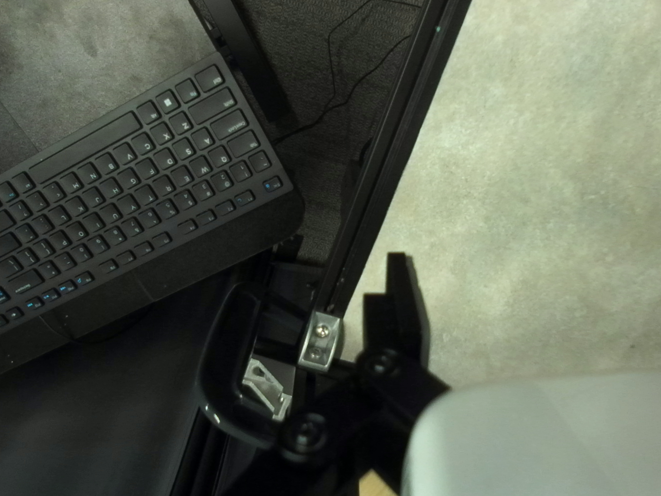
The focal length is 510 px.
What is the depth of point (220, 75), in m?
0.411
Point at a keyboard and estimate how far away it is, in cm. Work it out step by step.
Pixel: (154, 177)
Endpoints: (27, 160), (97, 287)
Apparent span = sqrt((97 - 27)^2 + (287 - 160)^2) = 145 px
Physical span: about 12.7 cm
Distance from the camera = focal length * physical span / apparent span = 510 * 12.7 / 145 = 44.7 cm
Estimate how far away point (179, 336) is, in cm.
91.4
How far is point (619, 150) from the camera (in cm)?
27.7
